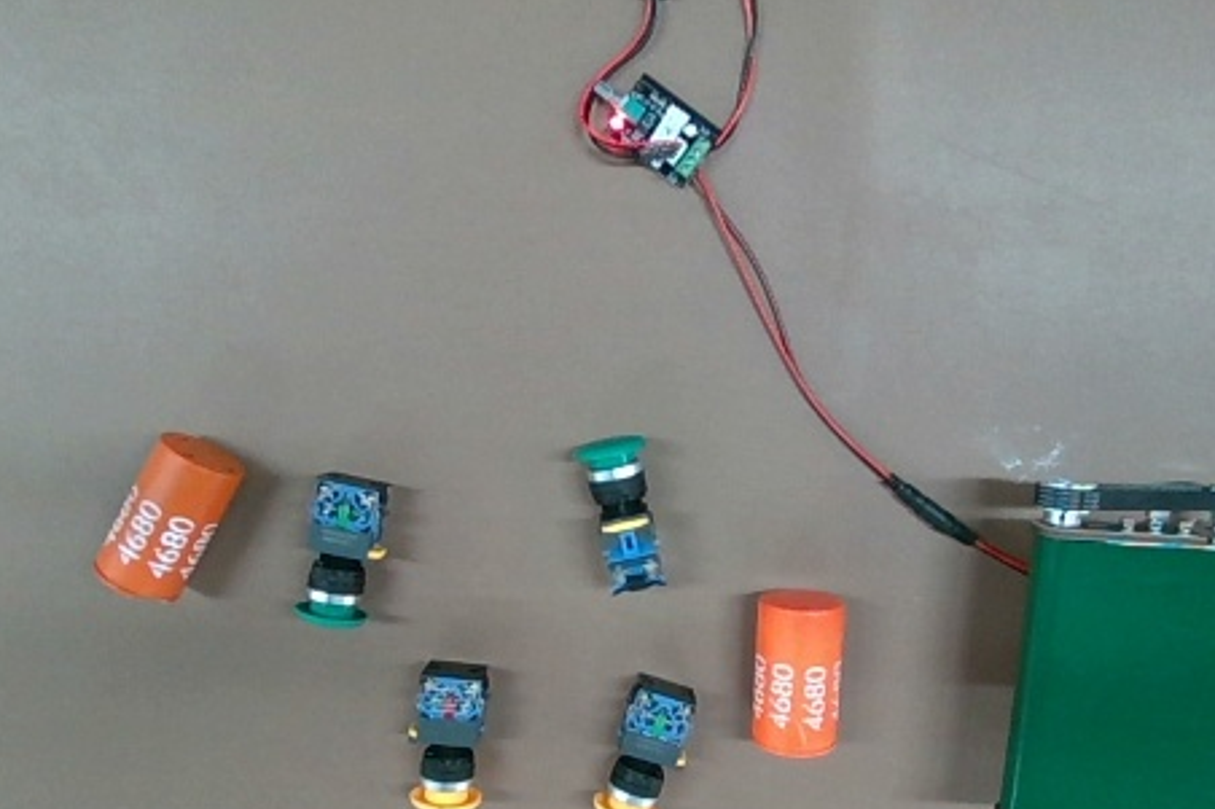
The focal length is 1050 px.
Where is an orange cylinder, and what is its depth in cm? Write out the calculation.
Pixel: (189, 479)
Endpoints: (131, 594), (207, 442)
Size in the image = √((207 − 131)² + (594 − 442)²) = 170 px
Real size ≈ 8.6 cm
Distance = focal length × real size ÷ size in the image = 1050 × 8.6 ÷ 170 = 53.1 cm
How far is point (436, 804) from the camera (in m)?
0.570
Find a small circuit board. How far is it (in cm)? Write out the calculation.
Pixel: (673, 135)
Endpoints: (621, 101), (701, 160)
Size in the image = √((701 − 621)² + (160 − 101)²) = 99 px
Real size ≈ 4.9 cm
Distance = focal length × real size ÷ size in the image = 1050 × 4.9 ÷ 99 = 52.0 cm
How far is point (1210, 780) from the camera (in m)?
0.525
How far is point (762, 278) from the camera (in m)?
0.548
